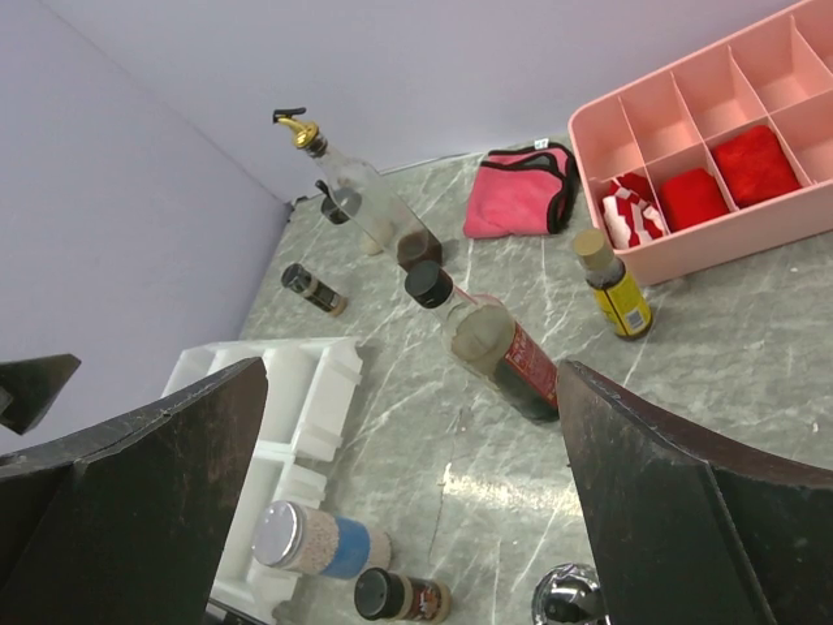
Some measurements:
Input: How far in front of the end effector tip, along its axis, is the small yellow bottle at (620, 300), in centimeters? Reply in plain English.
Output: Looking down the gripper's axis, the fingertips are behind the small yellow bottle at (620, 300) by 23.2 cm.
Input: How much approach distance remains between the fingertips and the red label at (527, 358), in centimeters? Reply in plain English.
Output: The axial distance from the jaws to the red label at (527, 358) is 17.5 cm.
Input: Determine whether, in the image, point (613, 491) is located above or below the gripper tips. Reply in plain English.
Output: Point (613, 491) appears below the gripper tips in the image.
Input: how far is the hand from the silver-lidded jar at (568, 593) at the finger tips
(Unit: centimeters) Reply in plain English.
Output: The distance separating the silver-lidded jar at (568, 593) from the fingertips is 28.2 cm.
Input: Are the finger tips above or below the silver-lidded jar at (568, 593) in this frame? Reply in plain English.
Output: The finger tips appear above the silver-lidded jar at (568, 593) in the frame.
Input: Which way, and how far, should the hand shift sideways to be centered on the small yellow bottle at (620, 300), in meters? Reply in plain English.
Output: Measured left/right from the fingertips, the small yellow bottle at (620, 300) sits 0.183 m to the right.
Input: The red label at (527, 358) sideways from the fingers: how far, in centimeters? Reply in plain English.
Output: Compared with the fingertips, the red label at (527, 358) sits off to the side by 9.2 cm to the right.
